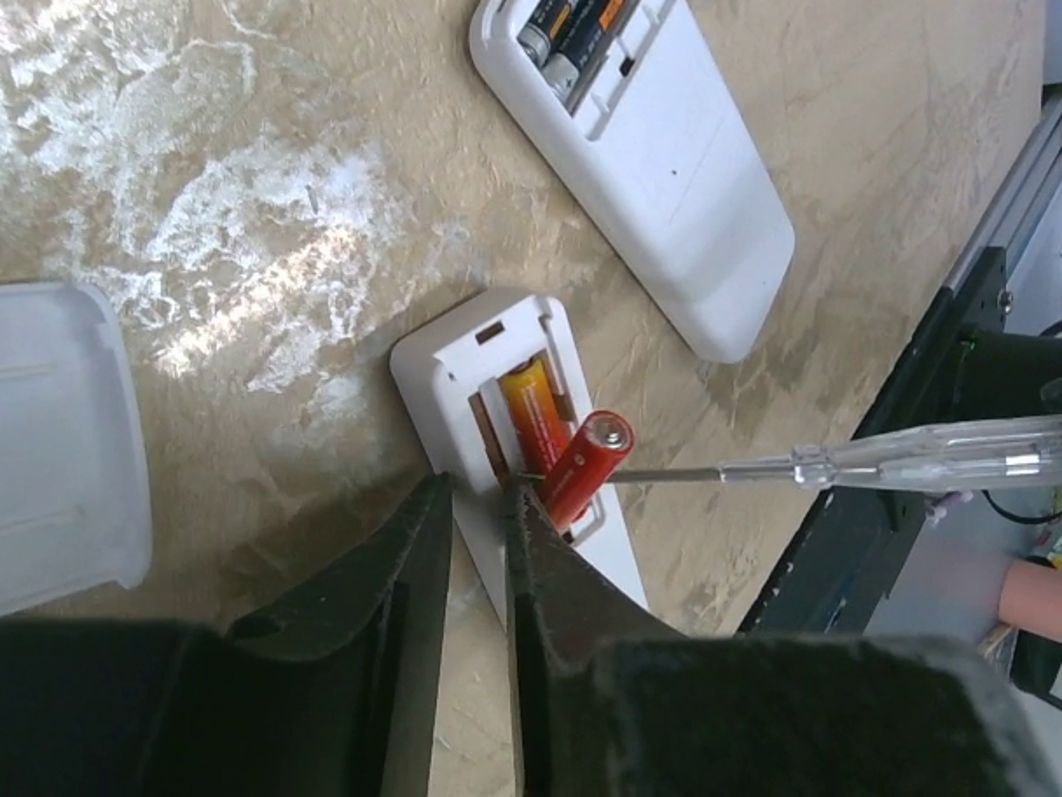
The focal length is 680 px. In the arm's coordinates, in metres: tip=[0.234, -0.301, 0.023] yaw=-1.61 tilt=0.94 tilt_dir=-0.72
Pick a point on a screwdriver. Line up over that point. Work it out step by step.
Screwdriver: pixel (1005, 451)
Where the gripper would land: (476, 495)
Gap right in the image ≈ 0.070 m
Gap up in the image ≈ 0.014 m
Image right, in the arm's axes = (cos(yaw), sin(yaw)) = (cos(-1.61), sin(-1.61)) = (-0.039, -0.999)
Image up, in the arm's axes = (-sin(yaw), cos(yaw)) = (0.999, -0.039)
Move = gap right · image right + gap up · image up = 0.070 · (-0.039, -0.999) + 0.014 · (0.999, -0.039) = (0.011, -0.070) m
Target = tip + move = (0.234, -0.301) + (0.011, -0.070) = (0.245, -0.371) m
Distance to move = √(0.011² + (-0.070)²) = 0.071 m
Already lined up (within 0.02 m)? 0.071 ≥ 0.02, so no
